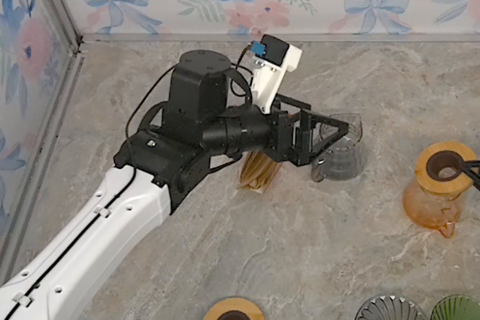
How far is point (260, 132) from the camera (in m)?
0.66
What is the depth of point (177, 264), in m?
0.91
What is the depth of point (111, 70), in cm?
118.7
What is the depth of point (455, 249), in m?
0.93
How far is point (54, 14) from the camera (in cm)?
118.3
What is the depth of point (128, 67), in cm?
119.7
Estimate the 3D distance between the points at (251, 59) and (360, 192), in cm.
43.0
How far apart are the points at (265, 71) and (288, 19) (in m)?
0.60
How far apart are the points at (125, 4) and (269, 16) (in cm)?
32.1
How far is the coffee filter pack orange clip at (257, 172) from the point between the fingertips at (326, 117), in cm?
27.6
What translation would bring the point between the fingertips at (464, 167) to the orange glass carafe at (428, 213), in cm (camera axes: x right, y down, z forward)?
-2.9, 9.8, 11.7
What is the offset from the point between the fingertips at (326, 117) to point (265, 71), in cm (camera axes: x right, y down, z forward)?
-7.8, -6.0, -6.5
